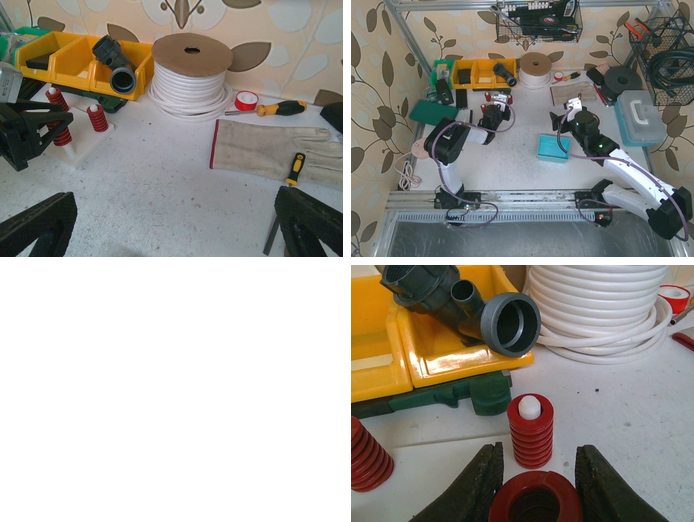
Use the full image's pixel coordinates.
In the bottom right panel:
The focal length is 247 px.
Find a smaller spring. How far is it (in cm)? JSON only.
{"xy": [531, 430], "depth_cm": 14.8}
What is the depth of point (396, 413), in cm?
24.0
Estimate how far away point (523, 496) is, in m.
0.08
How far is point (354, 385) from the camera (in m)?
0.22
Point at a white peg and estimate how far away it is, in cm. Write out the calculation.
Position in the image: (529, 406)
Edge pixels: (529, 396), (529, 419)
Size in the image = 419 − 396 = 23 px
True size ≈ 1.4 cm
Depth = focal length × true size / size in the image = 247 × 1.4 / 23 = 15.0 cm
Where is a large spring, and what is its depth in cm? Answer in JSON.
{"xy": [535, 500], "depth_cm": 8.4}
